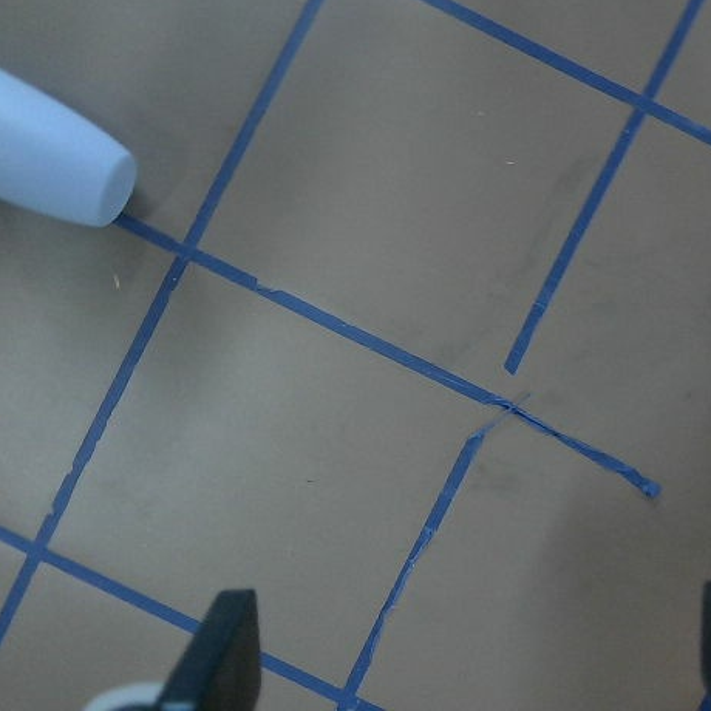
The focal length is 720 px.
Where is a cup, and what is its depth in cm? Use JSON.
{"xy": [2, 138], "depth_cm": 43.6}
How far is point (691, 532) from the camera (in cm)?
51.8
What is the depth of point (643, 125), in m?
0.514
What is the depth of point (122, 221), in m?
0.509
